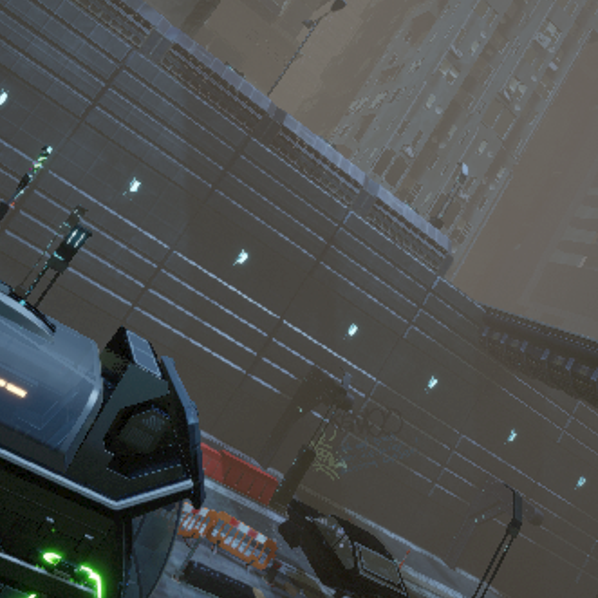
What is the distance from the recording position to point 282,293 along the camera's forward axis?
88.6ft

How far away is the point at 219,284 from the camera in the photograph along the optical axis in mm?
25601

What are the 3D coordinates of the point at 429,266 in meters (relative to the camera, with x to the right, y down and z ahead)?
(6.58, -1.86, 29.79)

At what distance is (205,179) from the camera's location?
24.6 meters

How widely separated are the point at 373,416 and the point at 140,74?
1930 cm

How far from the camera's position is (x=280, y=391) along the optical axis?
27964 millimetres

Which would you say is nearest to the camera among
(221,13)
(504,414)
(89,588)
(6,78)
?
(89,588)

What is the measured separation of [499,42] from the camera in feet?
151

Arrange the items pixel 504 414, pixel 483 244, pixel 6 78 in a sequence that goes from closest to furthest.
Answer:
pixel 6 78 < pixel 504 414 < pixel 483 244

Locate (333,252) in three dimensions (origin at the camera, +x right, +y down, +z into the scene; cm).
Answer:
(157, -237, 2725)

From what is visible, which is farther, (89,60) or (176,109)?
(176,109)

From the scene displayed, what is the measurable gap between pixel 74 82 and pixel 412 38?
4052cm

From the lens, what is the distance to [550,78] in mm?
48561

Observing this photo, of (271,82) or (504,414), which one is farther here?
(271,82)

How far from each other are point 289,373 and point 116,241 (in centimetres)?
1006

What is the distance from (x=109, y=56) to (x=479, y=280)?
50813mm

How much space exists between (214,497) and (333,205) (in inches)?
522

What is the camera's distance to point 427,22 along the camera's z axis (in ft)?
168

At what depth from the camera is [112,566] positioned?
7.91m

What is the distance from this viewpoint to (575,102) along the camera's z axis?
64.3 m

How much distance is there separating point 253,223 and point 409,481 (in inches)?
611

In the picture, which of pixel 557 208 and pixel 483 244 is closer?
pixel 557 208

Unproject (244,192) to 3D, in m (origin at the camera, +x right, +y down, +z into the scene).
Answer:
(-2.43, -4.82, 25.11)
